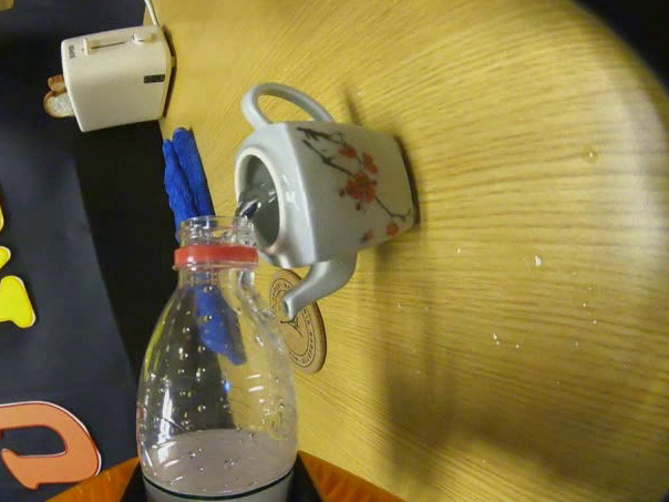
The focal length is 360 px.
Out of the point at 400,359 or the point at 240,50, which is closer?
the point at 400,359

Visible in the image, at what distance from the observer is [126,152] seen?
20.57 inches

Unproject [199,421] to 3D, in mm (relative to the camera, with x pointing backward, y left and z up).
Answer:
(-78, 33, -51)

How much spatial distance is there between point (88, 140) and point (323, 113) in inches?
21.62

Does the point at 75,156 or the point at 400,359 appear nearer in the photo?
the point at 400,359

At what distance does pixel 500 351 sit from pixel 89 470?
785mm

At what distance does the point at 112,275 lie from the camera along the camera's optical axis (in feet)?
1.641

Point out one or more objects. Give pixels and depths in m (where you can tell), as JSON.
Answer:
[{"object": "open teapot", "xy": [328, 197], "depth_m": 0.106}, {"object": "tilted water bottle", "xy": [214, 430]}]

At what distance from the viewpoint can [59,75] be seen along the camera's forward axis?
13.53 inches

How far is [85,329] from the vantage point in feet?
1.553

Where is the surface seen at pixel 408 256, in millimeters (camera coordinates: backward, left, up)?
(-147, -31, -2)

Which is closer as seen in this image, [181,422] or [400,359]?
[181,422]

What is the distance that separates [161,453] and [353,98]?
17.2cm

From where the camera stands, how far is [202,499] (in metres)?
0.069

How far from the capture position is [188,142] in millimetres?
385

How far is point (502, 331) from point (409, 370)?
2.35 inches

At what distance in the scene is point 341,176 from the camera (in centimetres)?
10.9

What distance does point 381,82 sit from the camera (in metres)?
0.132
